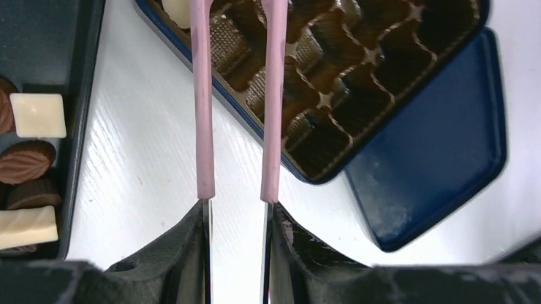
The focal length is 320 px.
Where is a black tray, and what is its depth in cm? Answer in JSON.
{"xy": [14, 32], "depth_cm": 18.6}
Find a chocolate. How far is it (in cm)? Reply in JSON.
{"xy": [25, 161], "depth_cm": 19.9}
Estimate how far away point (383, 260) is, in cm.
36.9
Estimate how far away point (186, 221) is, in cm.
11.0
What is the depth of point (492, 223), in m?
0.42
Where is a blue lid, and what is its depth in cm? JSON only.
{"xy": [428, 162], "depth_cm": 33.4}
